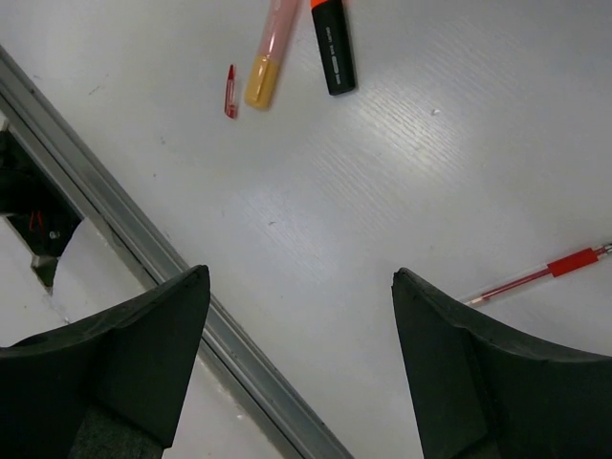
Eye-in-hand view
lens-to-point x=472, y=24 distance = 28 cm.
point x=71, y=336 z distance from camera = 8 cm.
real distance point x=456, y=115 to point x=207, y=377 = 36 cm.
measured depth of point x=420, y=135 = 30 cm.
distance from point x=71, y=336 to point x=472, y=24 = 31 cm.
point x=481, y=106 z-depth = 28 cm.
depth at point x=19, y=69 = 51 cm.
